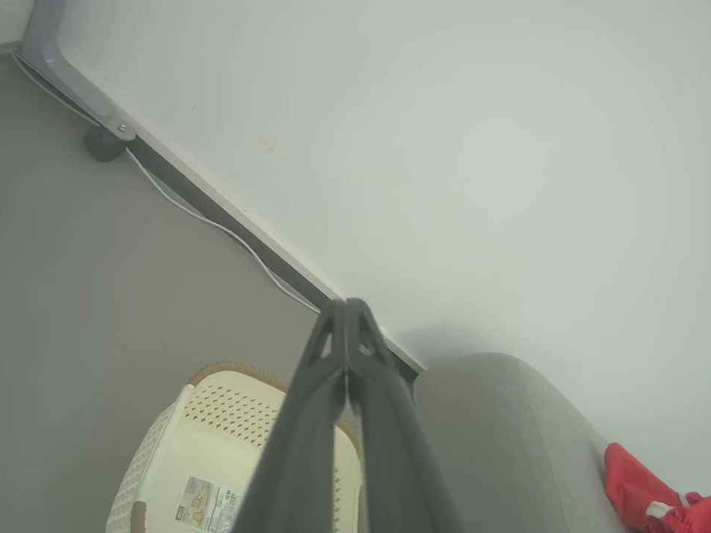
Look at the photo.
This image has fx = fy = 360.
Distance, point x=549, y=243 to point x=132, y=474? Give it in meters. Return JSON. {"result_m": 0.741}
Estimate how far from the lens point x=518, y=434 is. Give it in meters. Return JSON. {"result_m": 0.570}
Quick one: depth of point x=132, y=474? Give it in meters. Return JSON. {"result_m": 0.335}
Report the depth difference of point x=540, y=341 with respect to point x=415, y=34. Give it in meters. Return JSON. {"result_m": 0.323}
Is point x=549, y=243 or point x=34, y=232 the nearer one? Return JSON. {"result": "point x=34, y=232"}
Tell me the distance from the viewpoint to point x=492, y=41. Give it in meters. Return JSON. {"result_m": 0.525}
